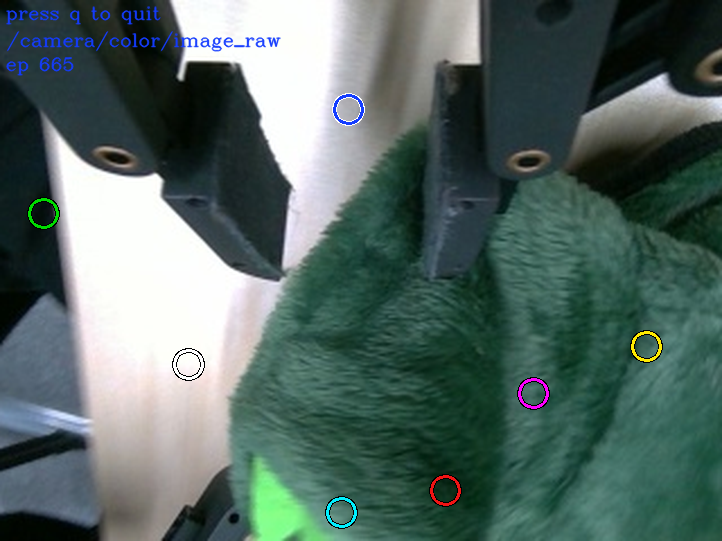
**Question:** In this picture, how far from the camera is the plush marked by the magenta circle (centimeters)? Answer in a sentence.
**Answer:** The camera is 10.6 centimetres from the plush marked by the magenta circle.

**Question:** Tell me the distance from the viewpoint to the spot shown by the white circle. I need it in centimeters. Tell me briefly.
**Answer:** About 19.8 centimetres from the camera.

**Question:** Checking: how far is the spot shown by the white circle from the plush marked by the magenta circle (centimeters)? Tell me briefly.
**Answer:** Estimated: 14.1 centimetres.

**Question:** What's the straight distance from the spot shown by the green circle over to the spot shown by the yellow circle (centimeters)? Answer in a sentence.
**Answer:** It's about 29.2 centimetres.

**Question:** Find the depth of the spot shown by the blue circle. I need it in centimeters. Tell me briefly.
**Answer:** 13.9 centimetres.

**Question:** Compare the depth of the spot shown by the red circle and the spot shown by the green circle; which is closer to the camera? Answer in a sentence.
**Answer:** The spot shown by the red circle is the nearer one.

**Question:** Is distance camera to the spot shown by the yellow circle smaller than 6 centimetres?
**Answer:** no

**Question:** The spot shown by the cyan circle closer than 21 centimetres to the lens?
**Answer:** yes

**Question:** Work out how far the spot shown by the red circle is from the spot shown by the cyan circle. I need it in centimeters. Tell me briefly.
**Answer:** Around 1.9 centimetres, point to point.

